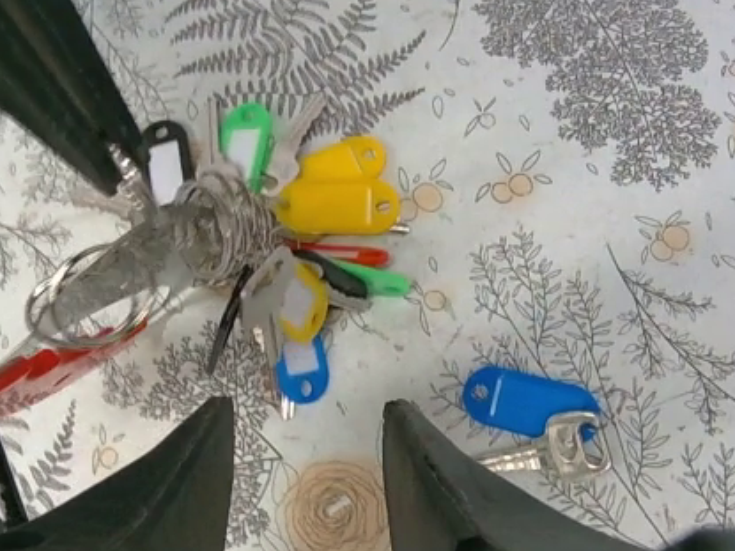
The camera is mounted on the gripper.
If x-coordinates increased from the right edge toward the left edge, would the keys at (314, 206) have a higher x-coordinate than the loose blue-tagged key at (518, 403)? yes
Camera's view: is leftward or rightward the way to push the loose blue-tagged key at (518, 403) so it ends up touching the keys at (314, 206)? leftward
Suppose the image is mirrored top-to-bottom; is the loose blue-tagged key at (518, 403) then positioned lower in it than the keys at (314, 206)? no
